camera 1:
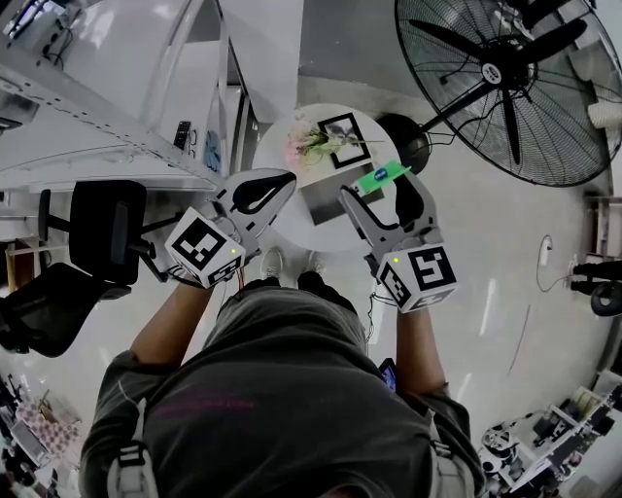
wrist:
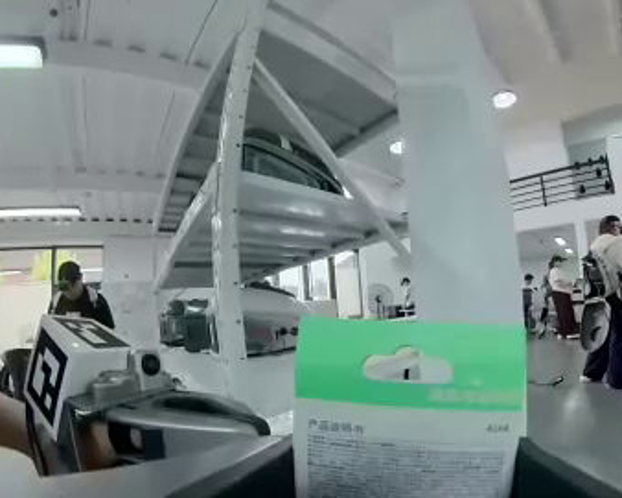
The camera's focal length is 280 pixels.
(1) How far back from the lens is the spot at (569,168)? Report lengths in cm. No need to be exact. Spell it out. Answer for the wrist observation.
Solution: three hundred fifty-four centimetres
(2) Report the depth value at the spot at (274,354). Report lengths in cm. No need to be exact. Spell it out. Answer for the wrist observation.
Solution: ninety-nine centimetres
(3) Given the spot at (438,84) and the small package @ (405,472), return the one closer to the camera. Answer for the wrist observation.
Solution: the small package @ (405,472)
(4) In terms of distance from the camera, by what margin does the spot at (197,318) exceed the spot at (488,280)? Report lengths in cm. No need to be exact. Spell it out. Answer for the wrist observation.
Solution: seventy-eight centimetres
